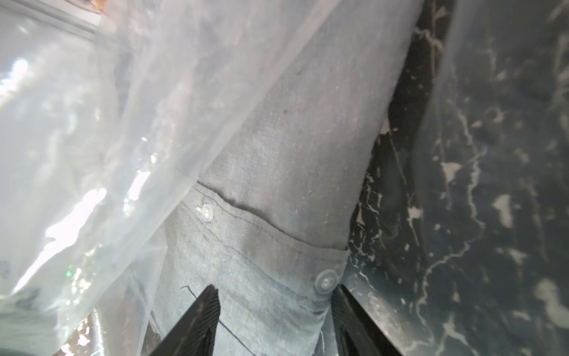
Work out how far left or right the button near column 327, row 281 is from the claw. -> 23 millimeters to the right.
